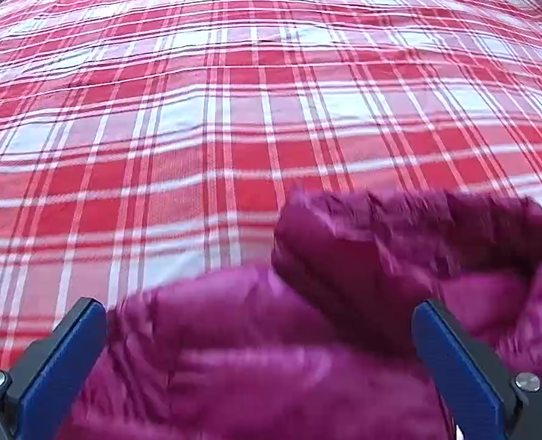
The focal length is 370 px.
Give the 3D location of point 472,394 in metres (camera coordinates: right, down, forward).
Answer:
(0.048, 0.042, 0.072)

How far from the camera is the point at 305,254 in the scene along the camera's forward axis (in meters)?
0.21

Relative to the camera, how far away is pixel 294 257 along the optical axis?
0.21 metres

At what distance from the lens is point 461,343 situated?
8.4 cm

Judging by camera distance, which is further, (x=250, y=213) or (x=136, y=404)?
(x=250, y=213)

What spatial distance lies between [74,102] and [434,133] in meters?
0.38

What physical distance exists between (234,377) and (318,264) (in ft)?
0.25

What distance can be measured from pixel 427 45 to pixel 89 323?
0.53m

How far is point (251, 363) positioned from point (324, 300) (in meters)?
0.05

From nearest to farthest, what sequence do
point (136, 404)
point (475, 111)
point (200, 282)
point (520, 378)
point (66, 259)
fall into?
point (520, 378), point (136, 404), point (200, 282), point (66, 259), point (475, 111)

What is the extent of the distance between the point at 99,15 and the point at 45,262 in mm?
451

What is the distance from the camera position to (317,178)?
29.8cm

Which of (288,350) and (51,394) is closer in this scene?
(51,394)

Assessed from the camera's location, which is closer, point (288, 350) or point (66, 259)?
point (288, 350)

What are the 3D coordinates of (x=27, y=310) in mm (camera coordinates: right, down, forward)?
(-173, 68, 219)

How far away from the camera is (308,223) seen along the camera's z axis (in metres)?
0.21

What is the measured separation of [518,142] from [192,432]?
0.41m

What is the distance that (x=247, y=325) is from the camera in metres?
0.20

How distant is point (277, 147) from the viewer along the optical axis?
0.32 m

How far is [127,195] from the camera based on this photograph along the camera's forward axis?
0.28m

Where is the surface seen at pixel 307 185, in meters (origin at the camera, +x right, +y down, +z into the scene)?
(0.029, -0.027, 0.293)

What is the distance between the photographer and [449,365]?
8.5 centimetres

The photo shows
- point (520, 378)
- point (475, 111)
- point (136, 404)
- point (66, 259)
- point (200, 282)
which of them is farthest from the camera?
point (475, 111)
